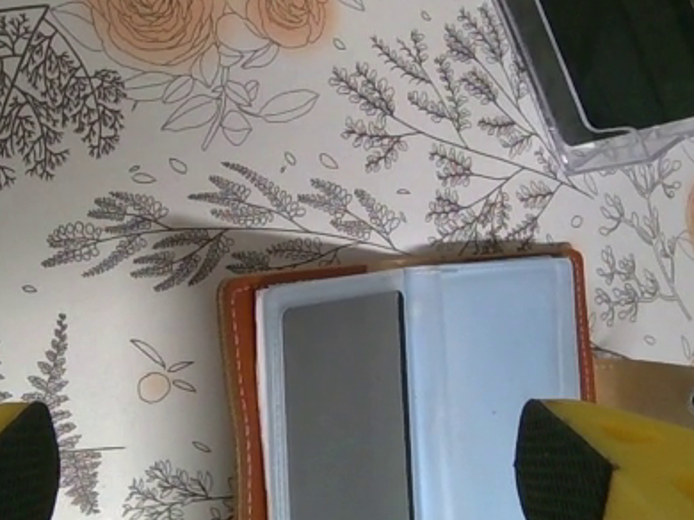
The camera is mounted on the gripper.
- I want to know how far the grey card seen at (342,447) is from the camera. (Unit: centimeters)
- about 18.3 centimetres
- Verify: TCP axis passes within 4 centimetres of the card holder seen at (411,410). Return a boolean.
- false
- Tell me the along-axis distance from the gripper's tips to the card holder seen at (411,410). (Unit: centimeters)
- about 8.4 centimetres
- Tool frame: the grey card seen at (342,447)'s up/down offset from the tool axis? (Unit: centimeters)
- 7.2 centimetres down
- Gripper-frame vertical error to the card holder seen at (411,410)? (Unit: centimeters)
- 7.8 centimetres down
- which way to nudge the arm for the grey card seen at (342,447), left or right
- right
